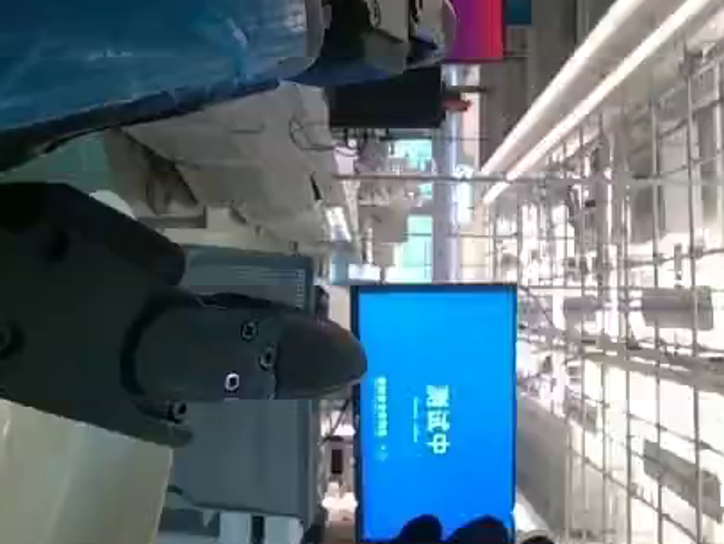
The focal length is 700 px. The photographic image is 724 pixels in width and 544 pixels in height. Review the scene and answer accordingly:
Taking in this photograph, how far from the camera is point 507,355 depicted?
1527 mm

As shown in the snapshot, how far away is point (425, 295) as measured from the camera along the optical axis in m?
1.510

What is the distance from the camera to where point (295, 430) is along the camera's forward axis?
47.03 inches

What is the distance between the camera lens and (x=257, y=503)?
121.7cm

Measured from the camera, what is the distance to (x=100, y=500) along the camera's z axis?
42.1cm

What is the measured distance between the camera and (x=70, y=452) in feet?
1.366

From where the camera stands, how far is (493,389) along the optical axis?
152.7 cm

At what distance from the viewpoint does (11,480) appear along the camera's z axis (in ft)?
1.147
